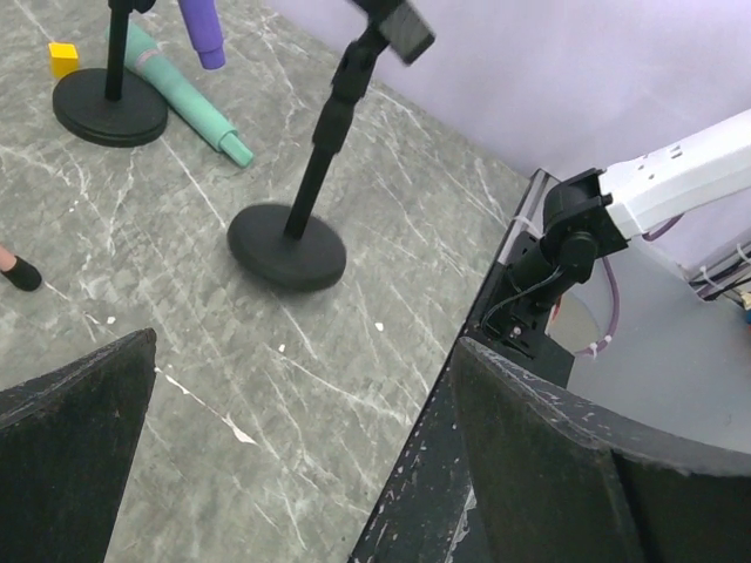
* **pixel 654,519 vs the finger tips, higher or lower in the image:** Lower
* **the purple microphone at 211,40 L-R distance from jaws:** Left by 4 inches
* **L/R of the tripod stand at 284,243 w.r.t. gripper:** Left
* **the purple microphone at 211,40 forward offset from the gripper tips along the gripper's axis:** 16 inches
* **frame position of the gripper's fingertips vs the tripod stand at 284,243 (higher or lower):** Lower
